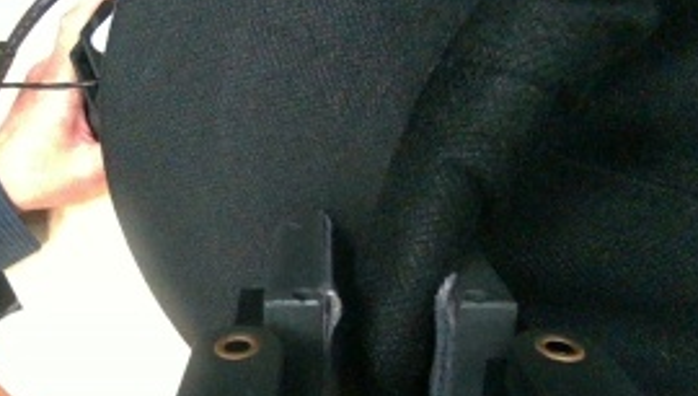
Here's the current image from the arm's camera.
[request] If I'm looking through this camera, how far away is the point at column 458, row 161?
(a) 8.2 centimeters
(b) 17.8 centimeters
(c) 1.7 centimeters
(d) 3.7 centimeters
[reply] a
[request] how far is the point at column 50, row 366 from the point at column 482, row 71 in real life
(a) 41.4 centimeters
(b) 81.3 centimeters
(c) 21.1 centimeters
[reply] a
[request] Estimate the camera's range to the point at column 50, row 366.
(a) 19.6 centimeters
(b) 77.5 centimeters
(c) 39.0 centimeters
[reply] c
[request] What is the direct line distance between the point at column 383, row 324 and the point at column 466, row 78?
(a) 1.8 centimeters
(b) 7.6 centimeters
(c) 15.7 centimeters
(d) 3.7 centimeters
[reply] d
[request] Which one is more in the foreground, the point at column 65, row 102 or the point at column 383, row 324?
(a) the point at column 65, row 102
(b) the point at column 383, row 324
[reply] b
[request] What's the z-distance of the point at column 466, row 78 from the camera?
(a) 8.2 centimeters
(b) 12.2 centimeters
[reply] a
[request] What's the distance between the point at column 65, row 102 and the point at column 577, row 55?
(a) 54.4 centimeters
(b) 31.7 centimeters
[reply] b
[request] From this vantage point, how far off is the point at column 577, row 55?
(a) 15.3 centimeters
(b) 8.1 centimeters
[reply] b
